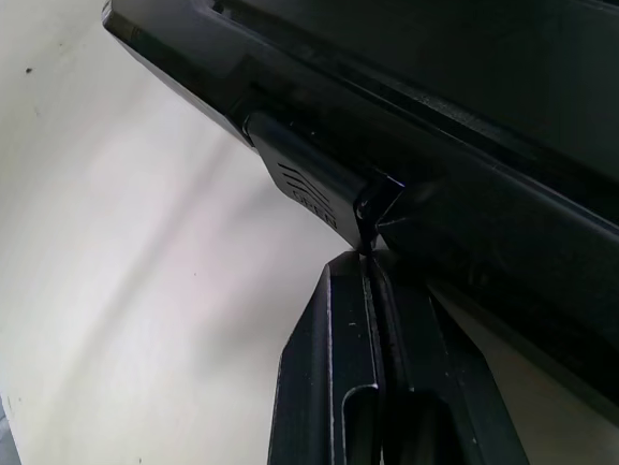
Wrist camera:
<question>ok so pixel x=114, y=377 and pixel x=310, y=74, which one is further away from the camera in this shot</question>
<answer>Pixel x=114, y=377 is farther.</answer>
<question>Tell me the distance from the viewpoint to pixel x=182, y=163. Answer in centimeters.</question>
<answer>13.6 cm, roughly.</answer>
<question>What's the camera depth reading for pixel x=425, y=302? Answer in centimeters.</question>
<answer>That's 7.1 cm.</answer>
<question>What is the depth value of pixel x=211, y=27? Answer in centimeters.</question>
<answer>About 9.3 cm.</answer>
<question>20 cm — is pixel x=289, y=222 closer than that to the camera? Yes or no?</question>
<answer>Yes</answer>
